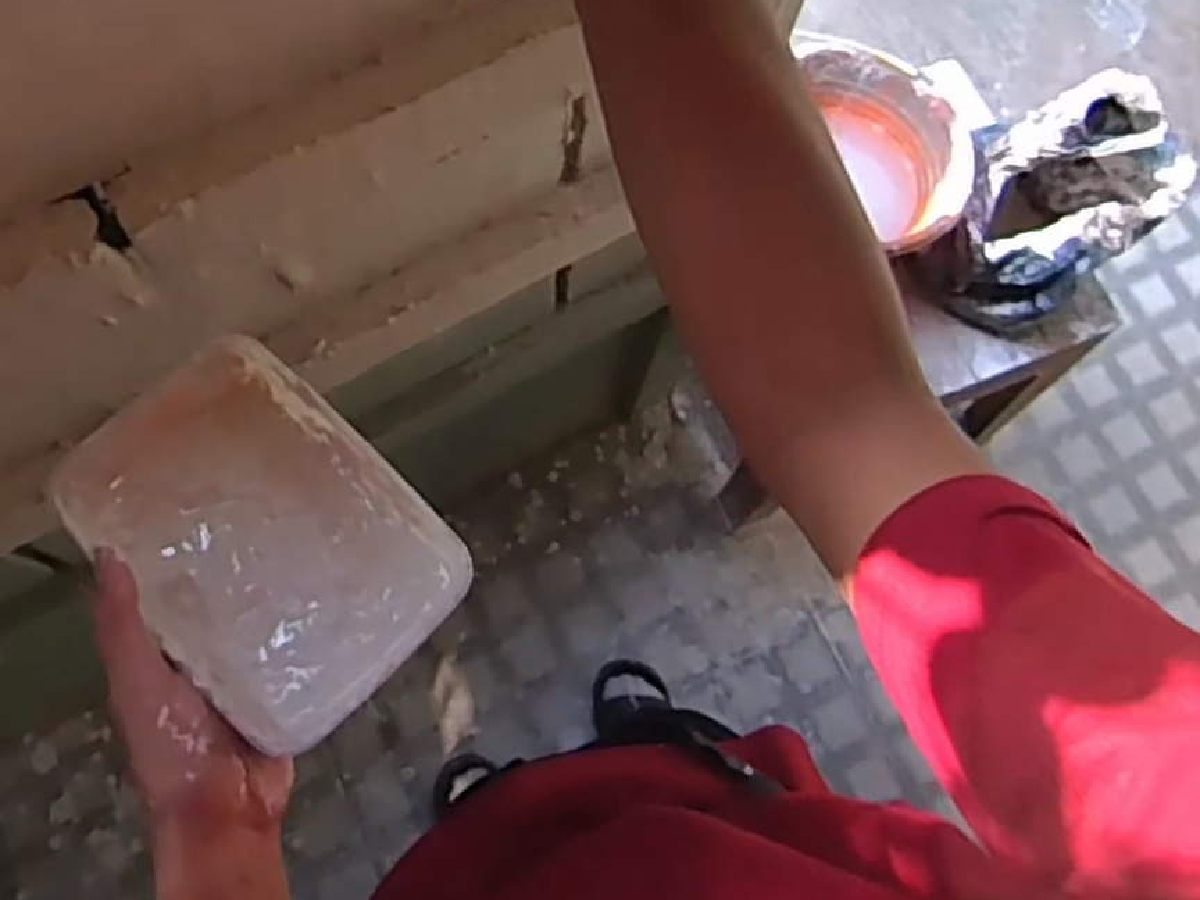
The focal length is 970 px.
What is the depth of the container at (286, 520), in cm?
42.5
